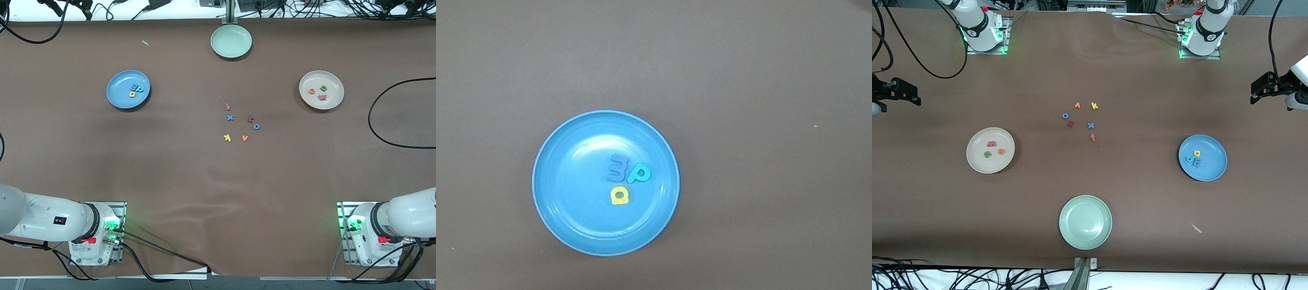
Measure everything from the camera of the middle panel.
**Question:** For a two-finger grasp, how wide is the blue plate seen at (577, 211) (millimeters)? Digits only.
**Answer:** 199

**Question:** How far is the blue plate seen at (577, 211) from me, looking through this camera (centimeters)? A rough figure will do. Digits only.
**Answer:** 59

